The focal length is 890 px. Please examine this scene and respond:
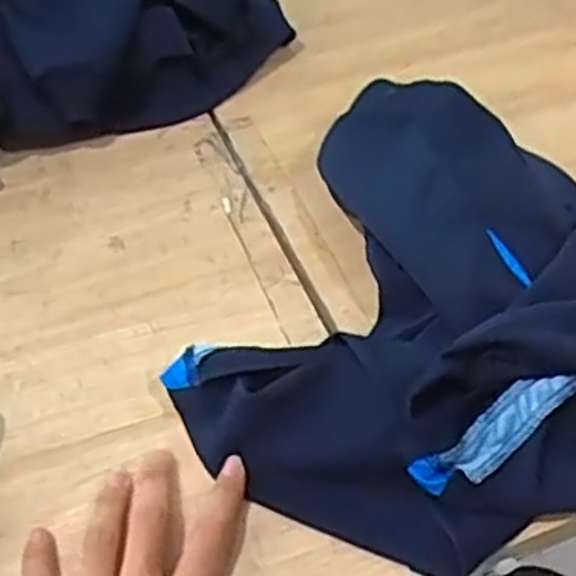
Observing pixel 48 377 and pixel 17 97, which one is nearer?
pixel 48 377

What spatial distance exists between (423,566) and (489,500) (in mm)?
55

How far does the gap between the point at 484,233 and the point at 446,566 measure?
235 mm

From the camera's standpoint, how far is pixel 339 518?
1.709ft

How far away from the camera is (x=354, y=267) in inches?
26.56

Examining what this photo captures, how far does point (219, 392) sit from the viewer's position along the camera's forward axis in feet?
1.878

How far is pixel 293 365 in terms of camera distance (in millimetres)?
574

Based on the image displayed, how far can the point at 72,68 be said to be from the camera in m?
0.773

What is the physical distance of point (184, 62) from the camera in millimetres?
804

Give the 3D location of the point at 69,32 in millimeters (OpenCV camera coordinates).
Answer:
(-185, -216, 785)

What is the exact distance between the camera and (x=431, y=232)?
624 mm

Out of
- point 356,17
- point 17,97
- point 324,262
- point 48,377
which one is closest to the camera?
point 48,377

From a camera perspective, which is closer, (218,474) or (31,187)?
(218,474)

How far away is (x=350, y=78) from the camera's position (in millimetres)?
851

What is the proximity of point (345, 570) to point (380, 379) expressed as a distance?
0.121 meters

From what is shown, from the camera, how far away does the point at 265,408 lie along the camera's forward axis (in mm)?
552

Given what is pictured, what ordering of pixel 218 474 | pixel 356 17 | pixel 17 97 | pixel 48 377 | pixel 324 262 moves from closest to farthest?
pixel 218 474, pixel 48 377, pixel 324 262, pixel 17 97, pixel 356 17

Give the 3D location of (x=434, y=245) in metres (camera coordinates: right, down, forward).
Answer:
(0.102, -0.029, 0.618)

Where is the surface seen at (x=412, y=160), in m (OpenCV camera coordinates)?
(0.093, -0.095, 0.669)

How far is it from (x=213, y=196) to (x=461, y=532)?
35.7cm

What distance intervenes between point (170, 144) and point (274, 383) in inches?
12.66

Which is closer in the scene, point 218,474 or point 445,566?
point 445,566

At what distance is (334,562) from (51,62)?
490 mm
